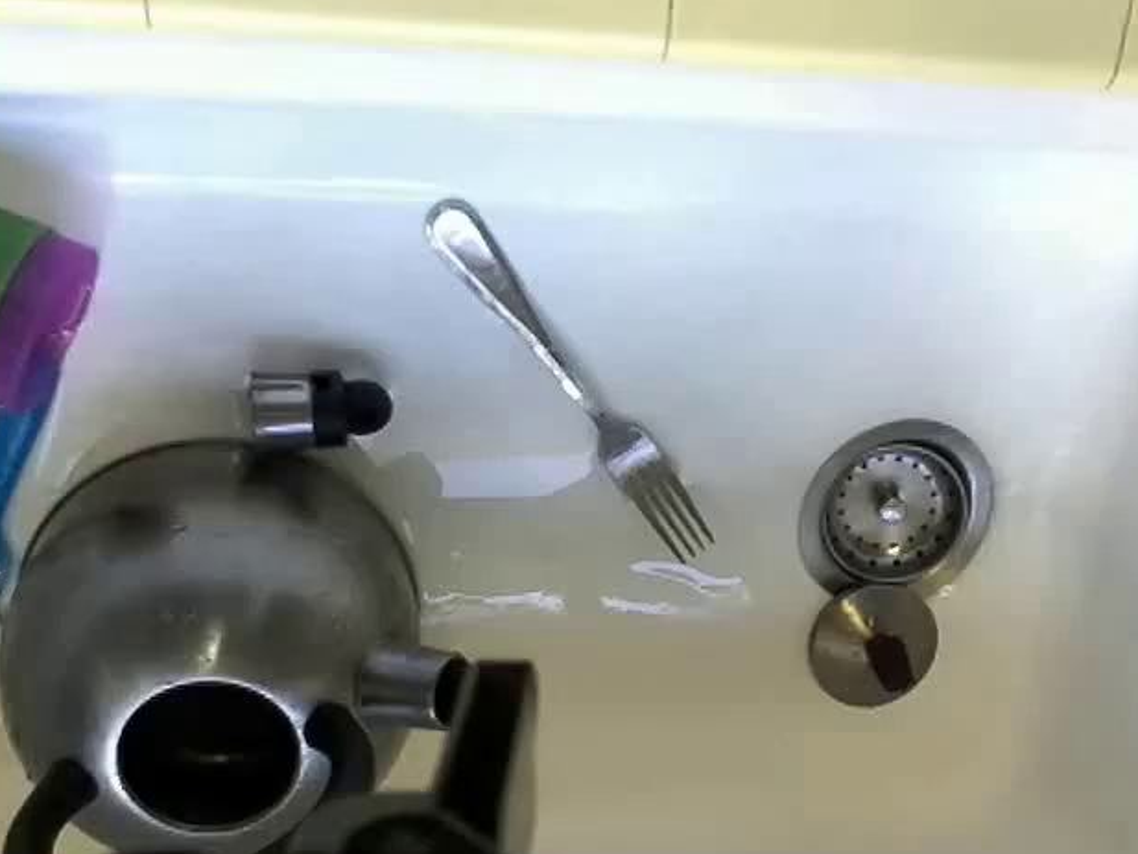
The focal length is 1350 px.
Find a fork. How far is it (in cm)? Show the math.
Pixel: (639, 465)
Endpoints: (434, 207), (704, 549)
Size in pixels = sqrt((704 - 434)**2 + (549 - 207)**2) = 436 px
Actual size ~ 22.1 cm
Depth = focal length * actual size / size in pixels = 1350 * 22.1 / 436 = 68.4 cm
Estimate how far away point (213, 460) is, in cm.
62.0
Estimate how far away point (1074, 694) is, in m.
0.783
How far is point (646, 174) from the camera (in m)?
0.618
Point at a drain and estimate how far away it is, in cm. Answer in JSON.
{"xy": [893, 511], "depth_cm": 73.6}
